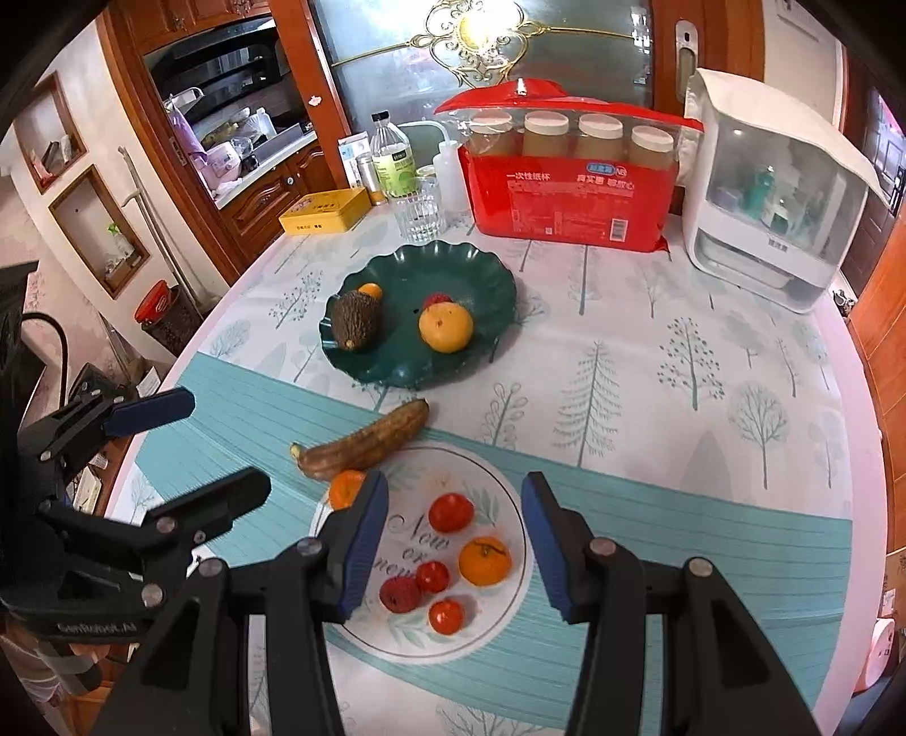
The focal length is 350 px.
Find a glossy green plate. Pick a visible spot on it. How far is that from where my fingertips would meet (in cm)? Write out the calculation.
Where the fingertips would meet: at (457, 484), depth ≈ 12.9 cm
Glossy green plate: at (464, 272), depth ≈ 43.7 cm
Forward = object depth - fingertip depth = 43.7 - 12.9 = 30.8 cm
Right of the fingertips ≈ 1.2 cm
Down from the fingertips ≈ -19.1 cm
Straight-line distance = √(forward² + right² + down²) = √(30.8² + 1.2² + (-19.1)²) = 36.3 cm
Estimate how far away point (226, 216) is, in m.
1.072
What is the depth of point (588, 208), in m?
0.387
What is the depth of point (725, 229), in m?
0.304
